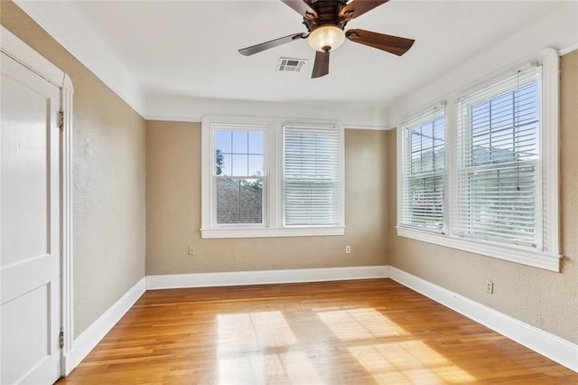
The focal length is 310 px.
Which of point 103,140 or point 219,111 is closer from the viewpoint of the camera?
point 103,140

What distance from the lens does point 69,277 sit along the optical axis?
2.17m

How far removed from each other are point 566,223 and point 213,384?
2755 mm

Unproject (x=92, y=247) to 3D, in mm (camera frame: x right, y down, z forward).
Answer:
(-1646, 458, 2574)

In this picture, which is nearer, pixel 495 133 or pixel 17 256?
pixel 17 256

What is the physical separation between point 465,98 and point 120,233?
151 inches

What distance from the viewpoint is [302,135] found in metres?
4.52

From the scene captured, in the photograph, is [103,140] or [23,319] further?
[103,140]

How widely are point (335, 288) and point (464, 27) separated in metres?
3.20

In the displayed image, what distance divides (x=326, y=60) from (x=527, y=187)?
6.35 ft

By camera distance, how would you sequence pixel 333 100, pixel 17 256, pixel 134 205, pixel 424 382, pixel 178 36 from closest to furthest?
pixel 17 256 → pixel 424 382 → pixel 178 36 → pixel 134 205 → pixel 333 100

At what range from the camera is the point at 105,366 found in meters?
2.26

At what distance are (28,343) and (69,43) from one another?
78.5 inches

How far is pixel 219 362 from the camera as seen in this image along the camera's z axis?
229cm

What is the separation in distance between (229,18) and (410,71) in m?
2.05

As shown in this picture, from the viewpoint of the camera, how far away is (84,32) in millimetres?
2396

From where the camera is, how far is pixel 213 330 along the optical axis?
285 centimetres

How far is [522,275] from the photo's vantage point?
2592 mm

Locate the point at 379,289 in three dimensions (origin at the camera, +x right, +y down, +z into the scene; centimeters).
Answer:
(121, 129, 408)

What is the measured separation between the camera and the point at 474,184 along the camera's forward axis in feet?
10.1

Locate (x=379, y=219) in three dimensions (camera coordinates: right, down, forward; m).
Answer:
(1.40, 0.41, 4.72)

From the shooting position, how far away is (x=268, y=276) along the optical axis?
4391mm

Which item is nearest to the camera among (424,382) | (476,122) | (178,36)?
(424,382)
